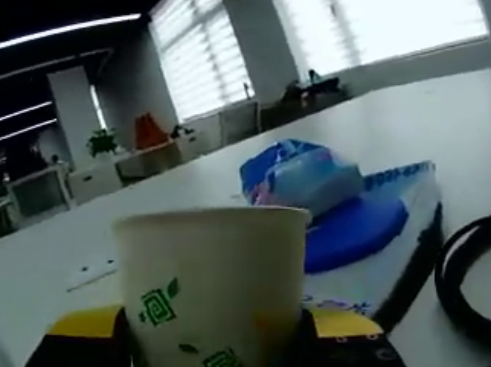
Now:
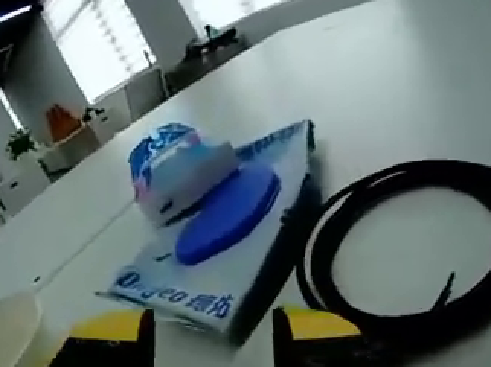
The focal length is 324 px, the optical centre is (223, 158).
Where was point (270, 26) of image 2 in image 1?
[373, 82]
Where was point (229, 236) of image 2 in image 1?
[360, 249]
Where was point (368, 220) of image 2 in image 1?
out of view
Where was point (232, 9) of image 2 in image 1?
[339, 58]
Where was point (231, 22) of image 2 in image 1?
[335, 70]
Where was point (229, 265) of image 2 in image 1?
[360, 276]
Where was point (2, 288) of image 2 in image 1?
[64, 263]
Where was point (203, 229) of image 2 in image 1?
[328, 240]
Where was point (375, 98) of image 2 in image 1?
[487, 155]
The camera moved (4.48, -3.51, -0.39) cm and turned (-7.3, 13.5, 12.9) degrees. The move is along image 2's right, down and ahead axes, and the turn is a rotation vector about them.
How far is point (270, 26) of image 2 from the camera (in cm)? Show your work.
In image 1: (373, 82)
Lens distortion: too large to triangulate
Depth by eye ≈ 232.6 cm
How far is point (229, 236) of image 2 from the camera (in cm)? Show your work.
In image 1: (360, 249)
Lens distortion: too large to triangulate
Depth by eye ≈ 21.2 cm
